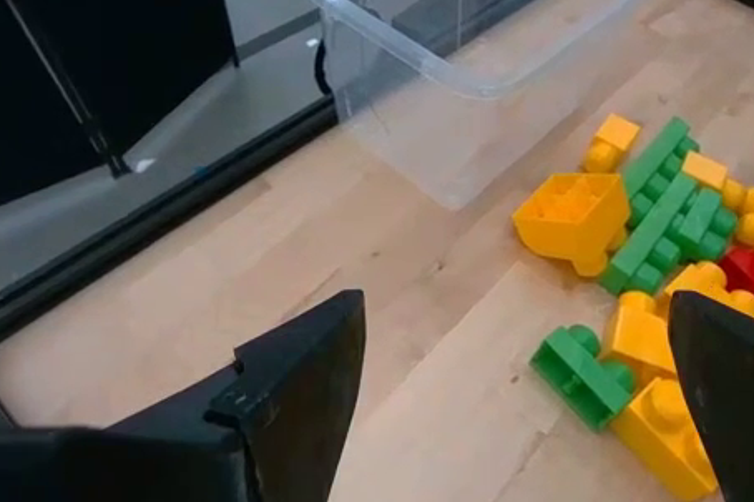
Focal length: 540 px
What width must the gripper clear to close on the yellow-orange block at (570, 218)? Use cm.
Looks like 7.9 centimetres.
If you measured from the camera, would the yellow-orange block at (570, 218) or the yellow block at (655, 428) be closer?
The closer one is the yellow block.
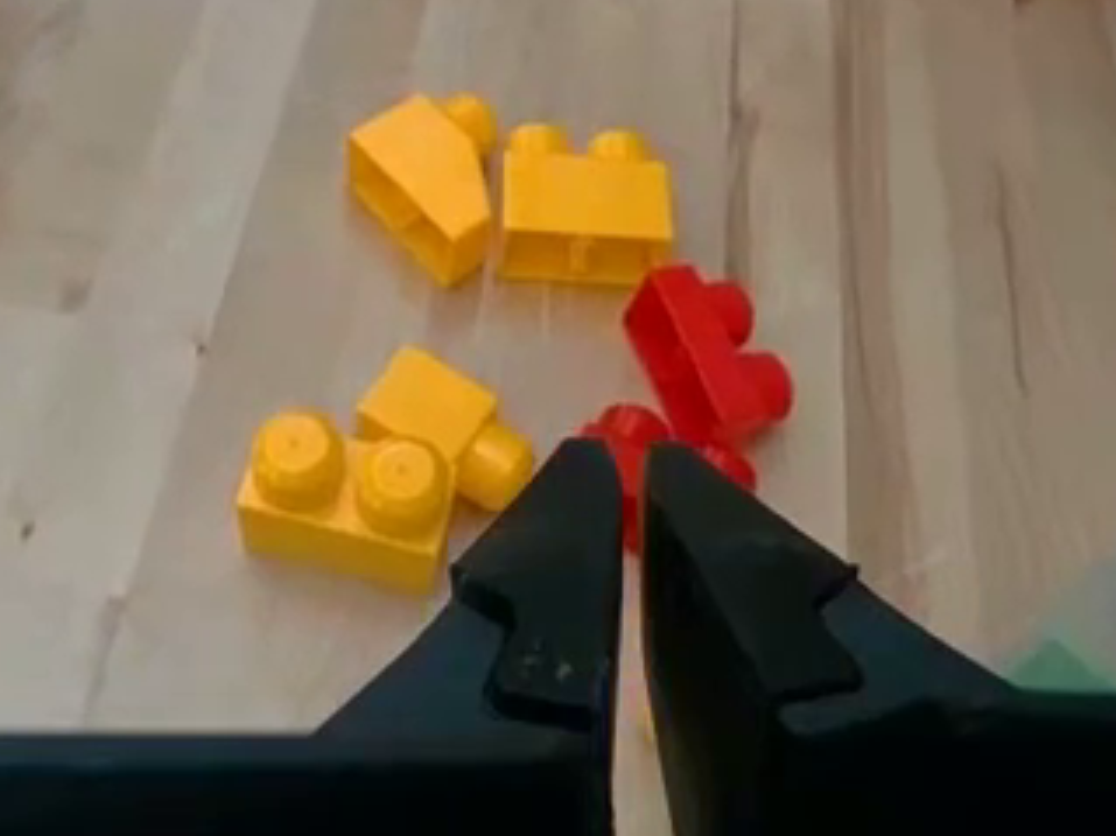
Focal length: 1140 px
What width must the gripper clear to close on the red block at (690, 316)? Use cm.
Looks like 4.2 centimetres.
